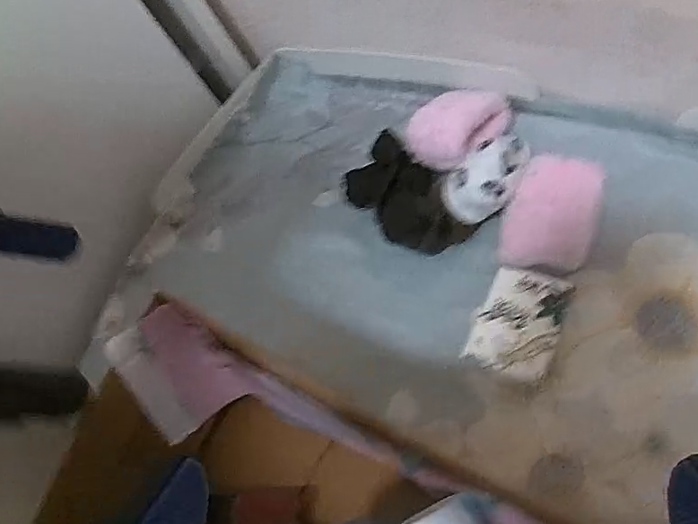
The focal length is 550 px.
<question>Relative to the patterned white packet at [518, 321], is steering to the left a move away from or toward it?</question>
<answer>Away from.</answer>
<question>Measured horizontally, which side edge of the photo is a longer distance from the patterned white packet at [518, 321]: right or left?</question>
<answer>Left.</answer>
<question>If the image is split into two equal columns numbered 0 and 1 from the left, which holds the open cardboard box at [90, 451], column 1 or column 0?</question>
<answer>Column 0.</answer>
